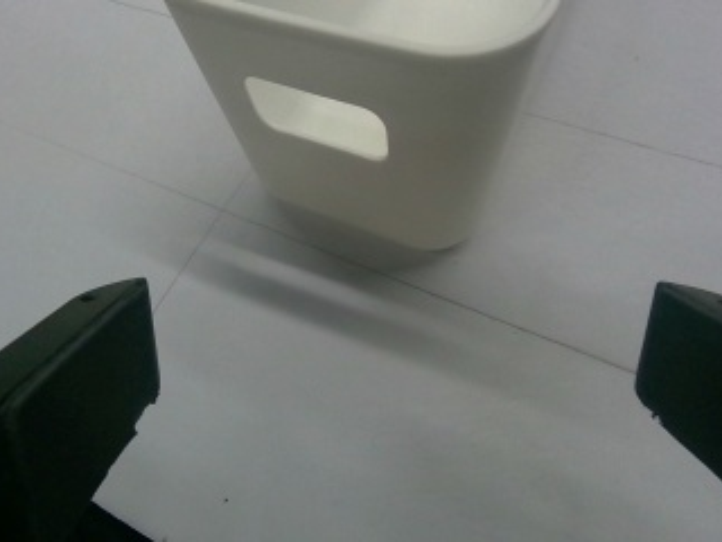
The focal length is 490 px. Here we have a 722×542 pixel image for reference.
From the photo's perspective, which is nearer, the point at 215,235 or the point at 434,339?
the point at 434,339

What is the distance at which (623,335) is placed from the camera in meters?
0.17

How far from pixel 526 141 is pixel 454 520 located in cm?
14.6

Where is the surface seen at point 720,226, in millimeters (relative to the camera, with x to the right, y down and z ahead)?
(131, -16, 181)

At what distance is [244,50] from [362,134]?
9.8cm

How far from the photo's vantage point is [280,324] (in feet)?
0.58

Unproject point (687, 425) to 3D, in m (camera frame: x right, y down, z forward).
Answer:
(0.053, 0.025, 0.080)

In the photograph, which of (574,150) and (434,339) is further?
(574,150)

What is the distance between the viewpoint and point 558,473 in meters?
0.15

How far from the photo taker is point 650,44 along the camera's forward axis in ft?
0.73

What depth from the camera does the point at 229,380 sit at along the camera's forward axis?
16.8 centimetres

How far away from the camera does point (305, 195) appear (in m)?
0.18

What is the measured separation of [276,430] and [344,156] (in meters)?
0.09

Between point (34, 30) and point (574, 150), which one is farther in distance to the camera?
point (34, 30)

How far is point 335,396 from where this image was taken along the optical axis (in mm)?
164

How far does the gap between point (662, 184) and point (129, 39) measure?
0.845 ft

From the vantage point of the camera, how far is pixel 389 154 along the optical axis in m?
0.13

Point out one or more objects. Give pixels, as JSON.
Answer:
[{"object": "bin", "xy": [368, 111]}]
